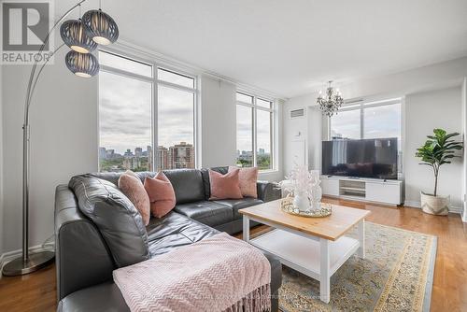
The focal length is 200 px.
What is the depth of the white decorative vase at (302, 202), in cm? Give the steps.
Endpoints: (301, 192), (301, 211)
Physical size ~ 19.4 cm
Size in pixels = 211 - 192 = 19 px
Depth = focal length * physical size / size in pixels = 200 * 19.4 / 19 = 204.2 cm
